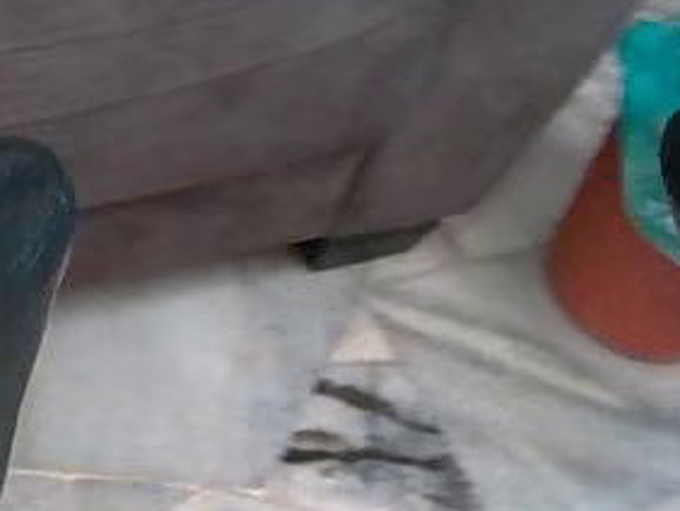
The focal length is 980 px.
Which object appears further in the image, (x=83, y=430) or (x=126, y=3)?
(x=83, y=430)

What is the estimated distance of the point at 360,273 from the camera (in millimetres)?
1015

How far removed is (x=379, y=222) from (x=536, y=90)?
0.186m

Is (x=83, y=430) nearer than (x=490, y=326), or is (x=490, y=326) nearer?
(x=83, y=430)

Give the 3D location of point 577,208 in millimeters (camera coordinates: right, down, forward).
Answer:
(238, -49, 1031)

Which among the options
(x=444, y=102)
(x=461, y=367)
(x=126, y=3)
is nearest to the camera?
(x=126, y=3)

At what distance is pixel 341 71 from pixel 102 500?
400 mm

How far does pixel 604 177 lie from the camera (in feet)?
3.249

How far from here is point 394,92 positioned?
714 mm

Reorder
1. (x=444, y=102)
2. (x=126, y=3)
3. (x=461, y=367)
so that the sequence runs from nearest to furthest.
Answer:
1. (x=126, y=3)
2. (x=444, y=102)
3. (x=461, y=367)

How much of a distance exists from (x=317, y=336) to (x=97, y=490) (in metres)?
0.262

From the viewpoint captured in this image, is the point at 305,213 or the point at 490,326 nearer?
the point at 305,213

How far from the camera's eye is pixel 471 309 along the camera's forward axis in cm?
102.6

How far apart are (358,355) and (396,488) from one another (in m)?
0.134

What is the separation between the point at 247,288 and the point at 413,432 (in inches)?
8.17

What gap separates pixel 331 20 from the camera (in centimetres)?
61.9

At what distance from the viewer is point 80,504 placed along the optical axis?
782mm

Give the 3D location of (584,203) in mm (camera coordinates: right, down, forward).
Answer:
(243, -54, 1022)

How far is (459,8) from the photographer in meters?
0.692

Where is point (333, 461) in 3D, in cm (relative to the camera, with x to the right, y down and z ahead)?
(-0.7, 17.9, 87.2)

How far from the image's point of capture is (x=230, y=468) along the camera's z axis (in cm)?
84.0

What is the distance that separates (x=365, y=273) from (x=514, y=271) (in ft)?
0.558

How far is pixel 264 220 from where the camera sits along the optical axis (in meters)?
0.826
